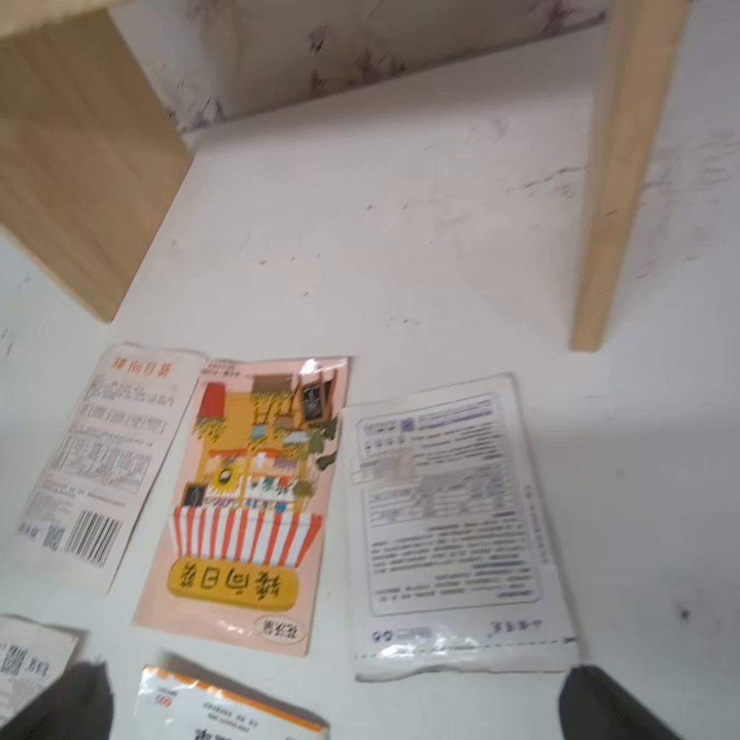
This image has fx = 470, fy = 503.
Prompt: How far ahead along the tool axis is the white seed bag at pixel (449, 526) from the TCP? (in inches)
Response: 5.7 in

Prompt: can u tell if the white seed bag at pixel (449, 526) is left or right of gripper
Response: right

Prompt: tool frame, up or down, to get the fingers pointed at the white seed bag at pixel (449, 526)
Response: down

